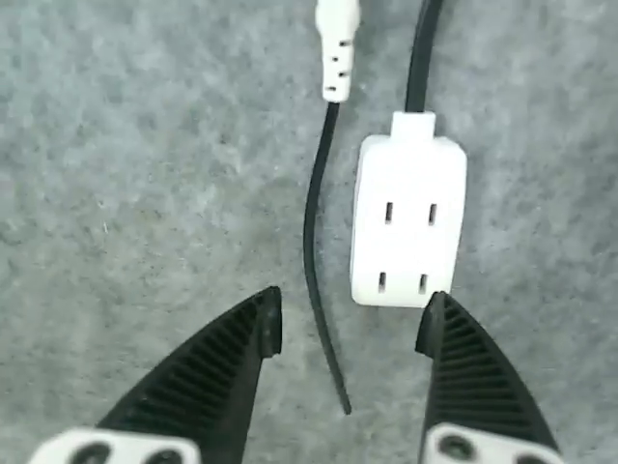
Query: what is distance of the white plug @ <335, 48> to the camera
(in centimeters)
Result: About 12.2 cm
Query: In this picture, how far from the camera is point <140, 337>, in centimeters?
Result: About 18.0 cm
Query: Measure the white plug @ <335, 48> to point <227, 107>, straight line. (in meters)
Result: About 0.037 m
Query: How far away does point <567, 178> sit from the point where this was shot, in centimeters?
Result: About 14.5 cm
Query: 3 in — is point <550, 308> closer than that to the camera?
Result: No
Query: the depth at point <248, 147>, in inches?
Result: About 5.5 in
